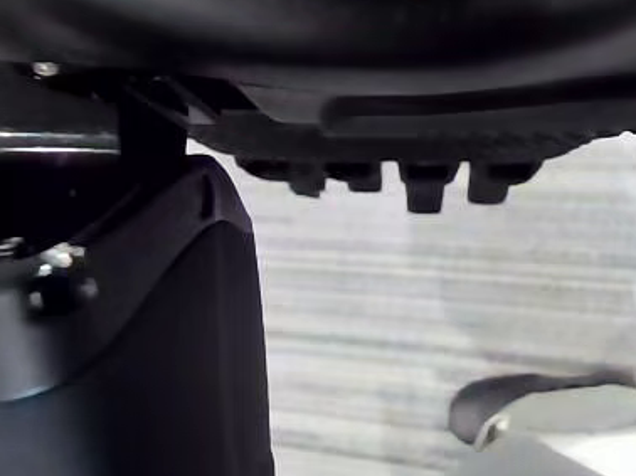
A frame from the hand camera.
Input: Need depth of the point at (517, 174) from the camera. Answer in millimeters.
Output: Depth: 102 millimeters.
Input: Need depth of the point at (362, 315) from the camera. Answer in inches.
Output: About 23.0 inches.
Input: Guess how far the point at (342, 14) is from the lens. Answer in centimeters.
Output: The point at (342, 14) sits about 5.1 centimeters away.
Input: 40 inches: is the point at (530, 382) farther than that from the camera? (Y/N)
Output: N.
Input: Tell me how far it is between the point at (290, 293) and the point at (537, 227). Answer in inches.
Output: It comes to 11.4 inches.
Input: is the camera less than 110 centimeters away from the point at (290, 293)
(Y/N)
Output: Y.
